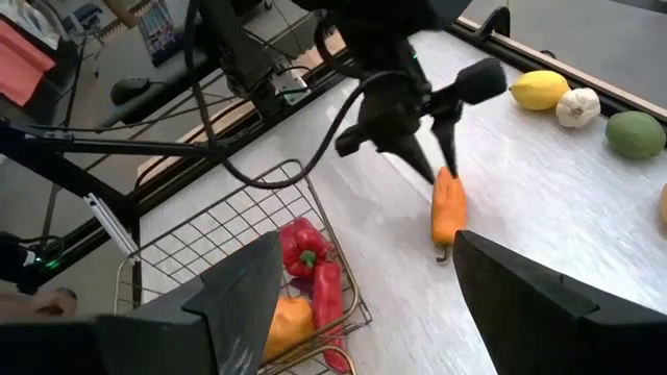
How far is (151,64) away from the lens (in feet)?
3.130

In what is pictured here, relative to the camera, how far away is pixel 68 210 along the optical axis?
237.6 centimetres

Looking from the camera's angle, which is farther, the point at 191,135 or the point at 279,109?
the point at 191,135

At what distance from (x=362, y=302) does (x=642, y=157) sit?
0.373 m

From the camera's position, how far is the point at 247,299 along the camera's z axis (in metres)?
0.076

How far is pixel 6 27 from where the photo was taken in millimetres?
3318

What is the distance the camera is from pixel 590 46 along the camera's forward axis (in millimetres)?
1712

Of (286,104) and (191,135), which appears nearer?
(286,104)

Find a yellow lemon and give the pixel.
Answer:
(539, 90)

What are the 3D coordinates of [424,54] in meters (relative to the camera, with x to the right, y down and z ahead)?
(0.168, -0.268, 0.660)

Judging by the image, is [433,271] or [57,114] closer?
[433,271]

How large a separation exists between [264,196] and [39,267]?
501 mm

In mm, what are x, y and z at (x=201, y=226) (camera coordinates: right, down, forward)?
(-254, 66, 620)

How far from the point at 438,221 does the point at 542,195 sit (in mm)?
138

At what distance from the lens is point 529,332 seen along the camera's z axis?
0.229 ft

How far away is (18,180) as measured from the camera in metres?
3.088

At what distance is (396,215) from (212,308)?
43.4 centimetres

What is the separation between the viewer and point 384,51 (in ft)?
1.076
